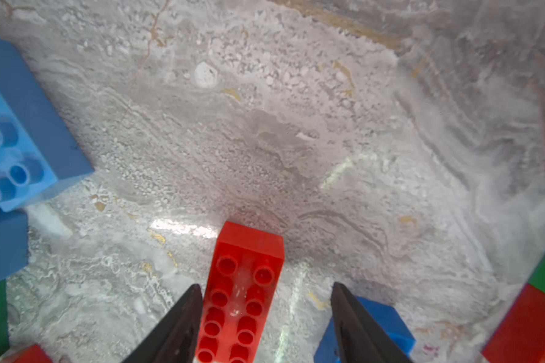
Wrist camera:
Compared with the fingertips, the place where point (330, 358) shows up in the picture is lower.
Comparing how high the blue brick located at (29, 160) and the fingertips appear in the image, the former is higher.
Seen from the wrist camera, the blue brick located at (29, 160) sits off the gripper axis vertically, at 6 cm up.
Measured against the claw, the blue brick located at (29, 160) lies left.
